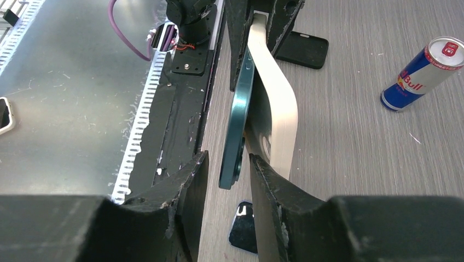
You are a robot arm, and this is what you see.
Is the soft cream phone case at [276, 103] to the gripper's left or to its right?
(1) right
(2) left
(1) right
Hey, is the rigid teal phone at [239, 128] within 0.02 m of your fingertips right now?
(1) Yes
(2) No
(2) No
